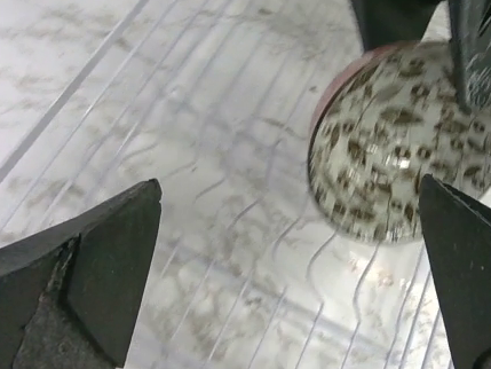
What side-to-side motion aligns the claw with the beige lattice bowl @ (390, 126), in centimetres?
right by 5.6

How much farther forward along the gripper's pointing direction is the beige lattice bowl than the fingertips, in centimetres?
8.3

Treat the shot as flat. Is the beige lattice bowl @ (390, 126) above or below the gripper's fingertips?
above

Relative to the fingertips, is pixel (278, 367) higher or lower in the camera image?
lower

